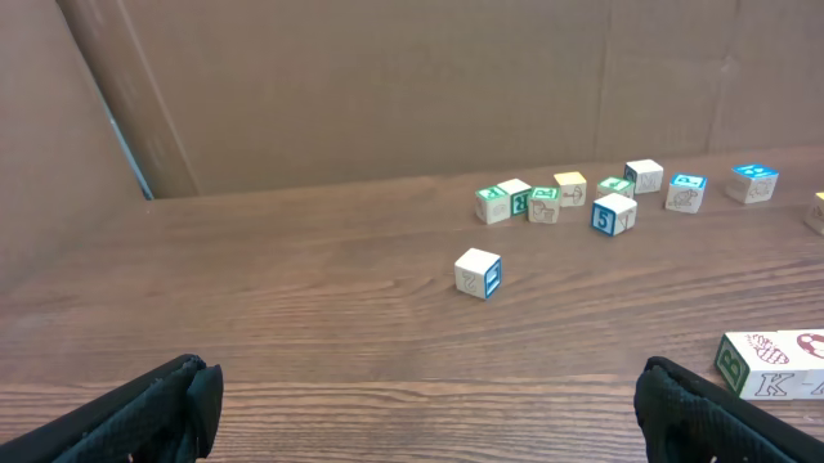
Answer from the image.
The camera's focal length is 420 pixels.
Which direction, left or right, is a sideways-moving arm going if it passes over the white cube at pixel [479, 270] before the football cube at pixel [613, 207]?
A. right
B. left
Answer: A.
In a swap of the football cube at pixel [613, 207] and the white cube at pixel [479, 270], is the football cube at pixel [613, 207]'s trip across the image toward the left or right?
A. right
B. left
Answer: B.
